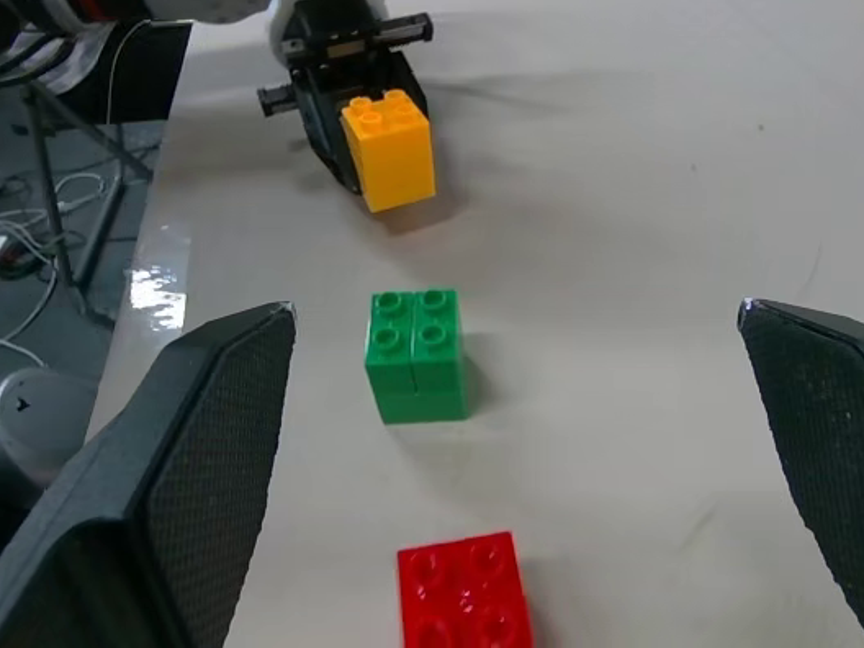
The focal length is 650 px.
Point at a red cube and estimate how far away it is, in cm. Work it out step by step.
Pixel: (462, 599)
Edge pixels: (401, 602), (522, 589)
Apparent size = √((522 - 401)² + (602 - 589)²) = 122 px
True size ≈ 2.8 cm
Depth = focal length × true size / apparent size = 650 × 2.8 / 122 = 14.9 cm
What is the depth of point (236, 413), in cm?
7.6
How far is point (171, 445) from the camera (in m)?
0.062
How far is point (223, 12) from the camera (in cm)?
34.8
